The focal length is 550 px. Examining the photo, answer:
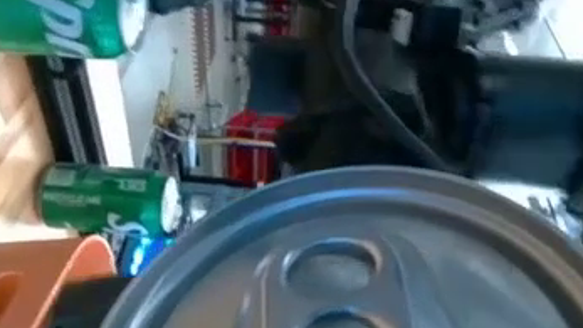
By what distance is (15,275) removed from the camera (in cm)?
29.9

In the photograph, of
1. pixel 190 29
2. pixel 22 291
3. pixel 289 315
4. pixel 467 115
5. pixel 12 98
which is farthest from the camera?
pixel 190 29

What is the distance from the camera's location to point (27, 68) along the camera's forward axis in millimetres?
483

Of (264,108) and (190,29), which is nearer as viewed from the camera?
(264,108)

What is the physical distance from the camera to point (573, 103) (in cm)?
22.0

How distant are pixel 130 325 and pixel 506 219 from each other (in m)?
0.052

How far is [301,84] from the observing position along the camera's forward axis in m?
0.250

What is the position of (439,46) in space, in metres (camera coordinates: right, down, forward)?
(0.066, -0.052, 0.248)

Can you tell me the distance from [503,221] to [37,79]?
1.646 feet

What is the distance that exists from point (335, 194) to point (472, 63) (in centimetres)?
17.6

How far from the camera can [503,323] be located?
0.215 ft

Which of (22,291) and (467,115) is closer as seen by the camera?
(467,115)

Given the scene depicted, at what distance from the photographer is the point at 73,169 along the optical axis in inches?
20.90

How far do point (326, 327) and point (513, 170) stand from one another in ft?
0.588

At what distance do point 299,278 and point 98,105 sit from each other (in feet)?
1.993

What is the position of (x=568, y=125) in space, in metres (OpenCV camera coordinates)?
(0.111, -0.015, 0.219)

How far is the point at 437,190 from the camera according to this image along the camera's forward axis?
78 millimetres

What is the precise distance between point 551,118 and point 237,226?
183 millimetres

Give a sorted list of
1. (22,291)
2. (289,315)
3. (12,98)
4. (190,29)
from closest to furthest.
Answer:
(289,315)
(22,291)
(12,98)
(190,29)

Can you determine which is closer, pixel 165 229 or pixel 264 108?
pixel 264 108

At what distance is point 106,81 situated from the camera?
66.0 cm

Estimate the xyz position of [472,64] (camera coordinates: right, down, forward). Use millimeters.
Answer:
(76, -41, 232)

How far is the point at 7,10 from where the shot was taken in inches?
14.27
